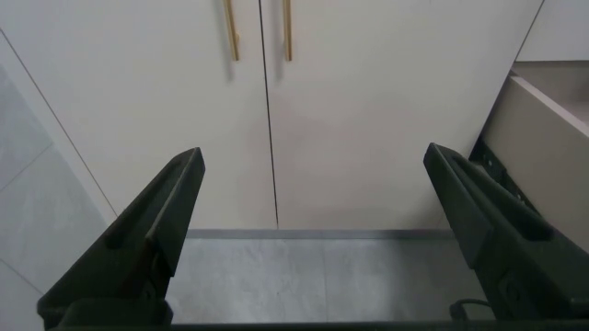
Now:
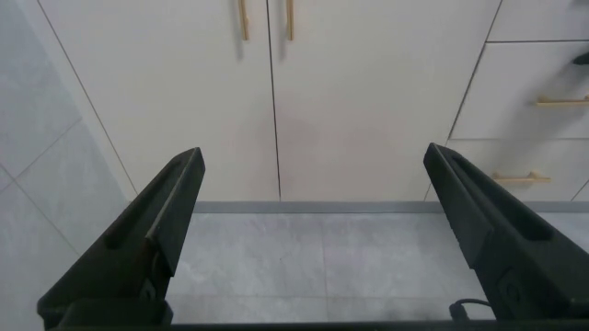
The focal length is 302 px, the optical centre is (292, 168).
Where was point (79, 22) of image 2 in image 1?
[42, 39]
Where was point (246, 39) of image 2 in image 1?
[236, 59]
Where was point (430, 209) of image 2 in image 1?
[441, 235]
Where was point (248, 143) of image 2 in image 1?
[242, 171]
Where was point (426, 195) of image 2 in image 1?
[439, 222]
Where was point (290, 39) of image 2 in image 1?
[288, 59]
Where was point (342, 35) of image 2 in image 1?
[349, 54]
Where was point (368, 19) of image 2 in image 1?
[379, 36]
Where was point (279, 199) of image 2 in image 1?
[276, 226]
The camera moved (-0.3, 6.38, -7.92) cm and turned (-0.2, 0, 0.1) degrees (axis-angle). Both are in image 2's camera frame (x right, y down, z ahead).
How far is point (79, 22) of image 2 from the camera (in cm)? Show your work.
In image 1: (42, 39)
Lens distortion: small
With the camera's turn undone = (42, 39) rotated by (0.2, 0, -0.1) degrees = (41, 38)
Parallax in x = 41 - 79 = -38 px
Pixels from centre = 41 - 292 = -251 px
Depth = (focal length * move right - pixels from centre * move ahead) / parallax = (302 * (-0.3) - (-251) * (-7.92)) / (-38) = (-90.6 - 1987.92) / (-38) = -2078.52 / (-38) = 54.7 cm
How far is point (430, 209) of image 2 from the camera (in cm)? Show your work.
In image 1: (441, 235)
Lens distortion: small
With the camera's turn undone = (441, 235) rotated by (0.2, 0, -0.1) degrees = (441, 234)
Parallax in y = 234 - 209 = 25 px
Pixels from centre = 234 - 168 = 66 px
Depth = (focal length * move down - pixels from centre * move ahead) / parallax = (302 * 6.38 - 66 * (-7.92)) / 25 = (1926.76 - (-522.72)) / 25 = 2449.48 / 25 = 98.0 cm
